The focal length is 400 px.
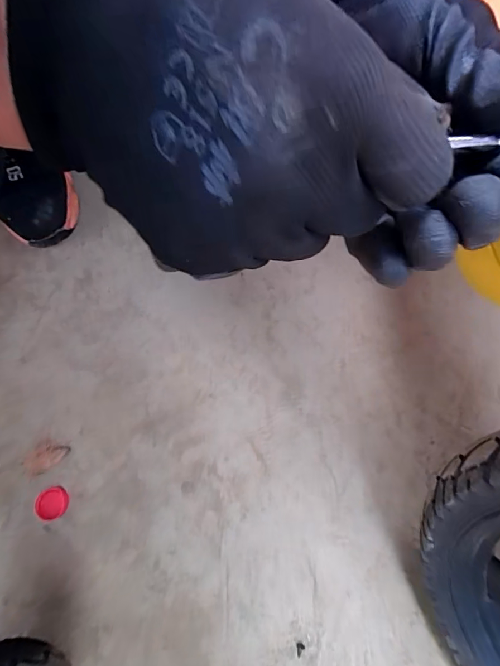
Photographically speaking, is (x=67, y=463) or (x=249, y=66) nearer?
(x=249, y=66)

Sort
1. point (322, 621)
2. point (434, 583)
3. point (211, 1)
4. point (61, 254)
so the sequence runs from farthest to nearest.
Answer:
point (61, 254)
point (322, 621)
point (434, 583)
point (211, 1)

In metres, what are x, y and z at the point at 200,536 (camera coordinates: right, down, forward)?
(-0.053, 0.219, 0.431)

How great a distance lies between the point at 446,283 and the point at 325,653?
42.6 cm

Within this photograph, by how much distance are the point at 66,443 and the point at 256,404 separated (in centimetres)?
22.1

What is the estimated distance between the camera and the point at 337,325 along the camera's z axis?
0.486 metres

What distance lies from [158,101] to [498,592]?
429 millimetres

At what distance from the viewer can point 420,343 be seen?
0.476 m

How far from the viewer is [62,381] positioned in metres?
0.475

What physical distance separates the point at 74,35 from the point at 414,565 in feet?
1.628

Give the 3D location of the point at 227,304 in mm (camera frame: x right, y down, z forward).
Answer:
(-28, -35, 492)

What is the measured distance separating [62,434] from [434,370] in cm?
43.6

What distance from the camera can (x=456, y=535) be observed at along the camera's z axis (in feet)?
1.038

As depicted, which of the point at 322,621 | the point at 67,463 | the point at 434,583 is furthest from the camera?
the point at 67,463

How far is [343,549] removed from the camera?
0.423m

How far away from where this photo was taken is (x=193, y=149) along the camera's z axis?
0.103 m

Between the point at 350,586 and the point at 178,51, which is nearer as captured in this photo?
the point at 178,51

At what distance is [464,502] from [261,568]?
22.9 cm

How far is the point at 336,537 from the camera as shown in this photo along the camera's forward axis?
426 millimetres

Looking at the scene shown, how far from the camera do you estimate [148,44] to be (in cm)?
9.6

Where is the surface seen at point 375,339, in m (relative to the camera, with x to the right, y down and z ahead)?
(0.150, 0.008, 0.480)

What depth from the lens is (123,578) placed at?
420 millimetres

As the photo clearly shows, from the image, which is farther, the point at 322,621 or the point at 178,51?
the point at 322,621
